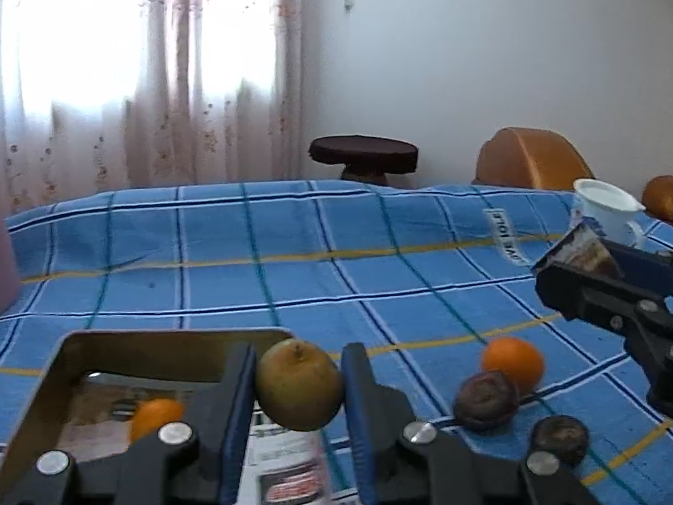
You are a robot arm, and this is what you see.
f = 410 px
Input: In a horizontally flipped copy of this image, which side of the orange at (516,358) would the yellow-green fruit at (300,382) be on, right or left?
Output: right
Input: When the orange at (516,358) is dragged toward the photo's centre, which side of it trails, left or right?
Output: right
